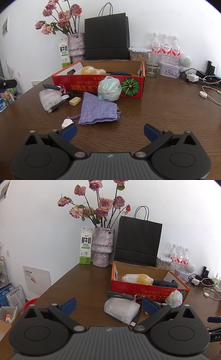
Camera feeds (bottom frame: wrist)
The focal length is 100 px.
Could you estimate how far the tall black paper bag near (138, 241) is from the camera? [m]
The distance between the lens and the tall black paper bag near (138, 241) is 0.555 metres.
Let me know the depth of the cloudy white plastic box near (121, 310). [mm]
The distance from the camera to the cloudy white plastic box near (121, 310) is 245 millimetres.
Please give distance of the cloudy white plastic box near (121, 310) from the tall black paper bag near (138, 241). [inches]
The distance from the cloudy white plastic box near (121, 310) to the tall black paper bag near (138, 241) is 17.1 inches.
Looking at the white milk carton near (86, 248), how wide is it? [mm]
The real-world width of the white milk carton near (86, 248) is close to 69 millimetres.
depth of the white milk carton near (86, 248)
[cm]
In camera coordinates, the white milk carton near (86, 248) has a depth of 61.3 centimetres.
